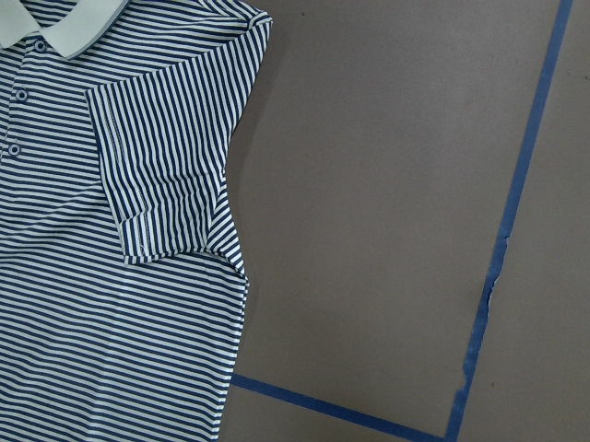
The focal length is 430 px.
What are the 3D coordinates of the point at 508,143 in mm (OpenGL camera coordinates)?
(178, 64, -358)

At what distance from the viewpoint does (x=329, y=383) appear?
35.4 cm

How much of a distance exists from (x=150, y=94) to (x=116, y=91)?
0.032 metres

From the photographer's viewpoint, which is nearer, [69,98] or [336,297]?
[336,297]

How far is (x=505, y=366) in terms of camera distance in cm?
34.4

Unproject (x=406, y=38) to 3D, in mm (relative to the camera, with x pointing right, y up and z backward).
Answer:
(96, 158, -371)

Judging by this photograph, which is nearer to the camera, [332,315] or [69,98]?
[332,315]

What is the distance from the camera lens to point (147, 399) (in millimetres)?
358

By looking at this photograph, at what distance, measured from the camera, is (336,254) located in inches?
14.26

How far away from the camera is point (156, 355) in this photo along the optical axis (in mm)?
362

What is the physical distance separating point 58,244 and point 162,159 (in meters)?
0.121

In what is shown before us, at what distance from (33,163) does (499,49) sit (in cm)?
42.3

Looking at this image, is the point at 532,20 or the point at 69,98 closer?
the point at 532,20

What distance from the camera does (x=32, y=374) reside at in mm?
367

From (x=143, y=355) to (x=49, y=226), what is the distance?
0.139m

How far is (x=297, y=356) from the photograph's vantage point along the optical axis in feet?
1.174

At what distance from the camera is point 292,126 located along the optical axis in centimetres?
37.5

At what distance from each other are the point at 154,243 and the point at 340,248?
16.0cm

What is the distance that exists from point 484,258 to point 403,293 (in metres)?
0.073

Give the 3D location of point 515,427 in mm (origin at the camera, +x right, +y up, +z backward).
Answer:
(176, -167, -340)

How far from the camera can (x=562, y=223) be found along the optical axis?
349 millimetres
